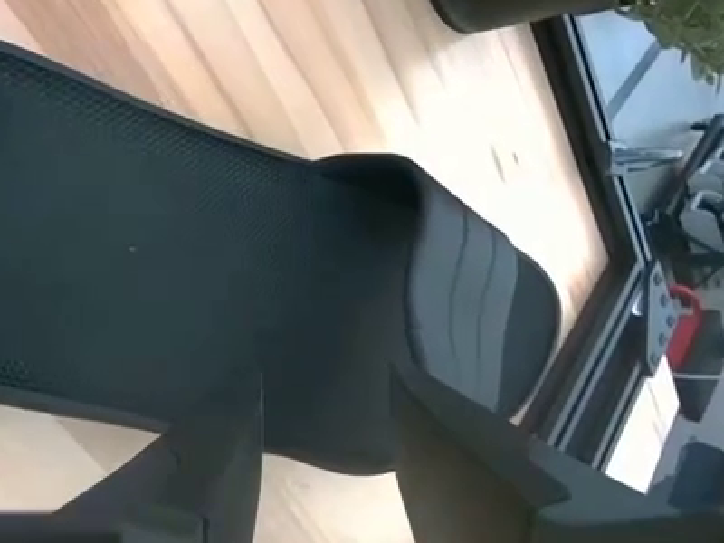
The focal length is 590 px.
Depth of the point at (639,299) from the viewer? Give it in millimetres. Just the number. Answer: 439
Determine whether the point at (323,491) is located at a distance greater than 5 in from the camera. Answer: yes
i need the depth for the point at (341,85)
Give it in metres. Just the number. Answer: 0.252
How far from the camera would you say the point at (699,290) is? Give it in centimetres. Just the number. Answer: 254.8
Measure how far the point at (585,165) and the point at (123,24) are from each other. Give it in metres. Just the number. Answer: 0.315
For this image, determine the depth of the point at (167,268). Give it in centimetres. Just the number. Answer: 15.9
